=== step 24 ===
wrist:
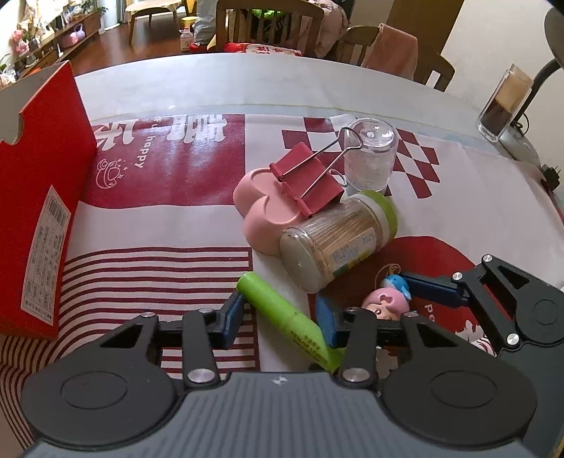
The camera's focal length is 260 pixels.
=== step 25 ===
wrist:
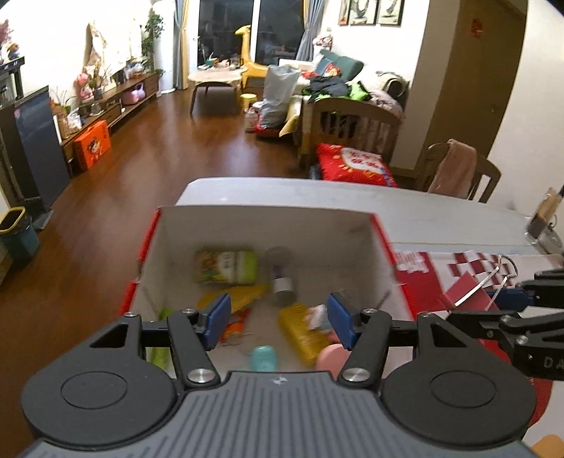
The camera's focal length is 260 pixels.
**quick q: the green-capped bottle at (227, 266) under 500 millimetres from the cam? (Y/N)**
Y

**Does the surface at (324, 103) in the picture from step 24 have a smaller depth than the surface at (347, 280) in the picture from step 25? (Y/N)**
Y

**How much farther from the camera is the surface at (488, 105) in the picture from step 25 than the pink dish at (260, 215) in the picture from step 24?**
1494 millimetres

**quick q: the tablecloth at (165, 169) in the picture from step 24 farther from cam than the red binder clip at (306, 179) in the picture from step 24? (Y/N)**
Y

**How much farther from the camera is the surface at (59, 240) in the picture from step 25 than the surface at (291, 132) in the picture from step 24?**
1020 millimetres

